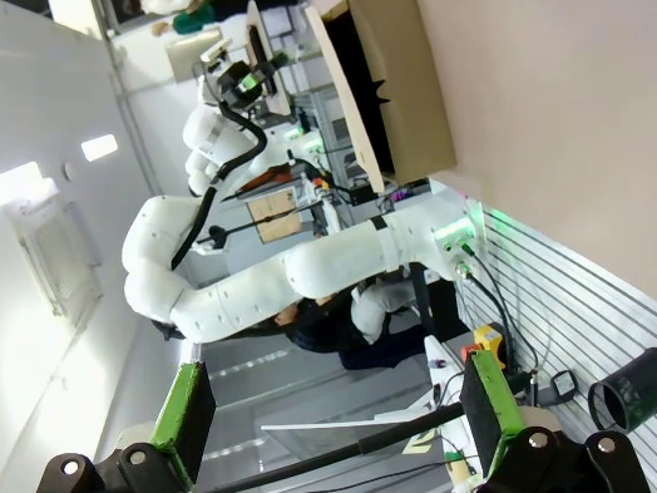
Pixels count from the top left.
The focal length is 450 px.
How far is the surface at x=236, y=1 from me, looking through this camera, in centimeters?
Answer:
456.9 centimeters
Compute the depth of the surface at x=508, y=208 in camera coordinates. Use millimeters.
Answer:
490 millimeters
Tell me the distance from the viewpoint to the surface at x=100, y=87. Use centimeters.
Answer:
490.2 centimeters
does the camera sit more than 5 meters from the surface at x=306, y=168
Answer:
no
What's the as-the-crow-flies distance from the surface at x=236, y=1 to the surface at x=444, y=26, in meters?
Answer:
4.942 meters
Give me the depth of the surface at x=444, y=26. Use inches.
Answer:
18.3 inches
